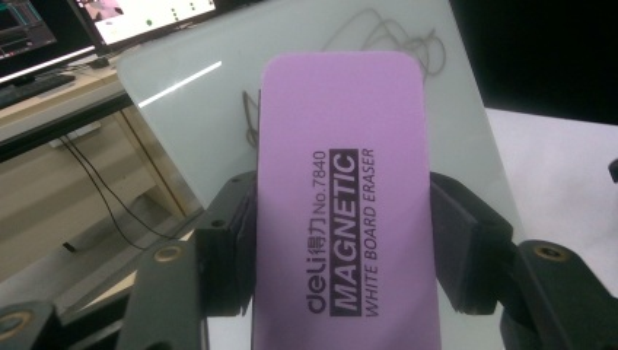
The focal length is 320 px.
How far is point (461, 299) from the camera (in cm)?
7.5
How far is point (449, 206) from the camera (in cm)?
7.9
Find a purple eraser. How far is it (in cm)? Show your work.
Location: (346, 288)
Opposite edges: (258, 201), (429, 201)
Apparent span = 429 − 258 = 171 px
Actual span ≈ 4.8 cm
Depth = focal length × actual span ÷ apparent span = 320 × 4.8 ÷ 171 = 9.0 cm
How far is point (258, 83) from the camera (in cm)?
14.7
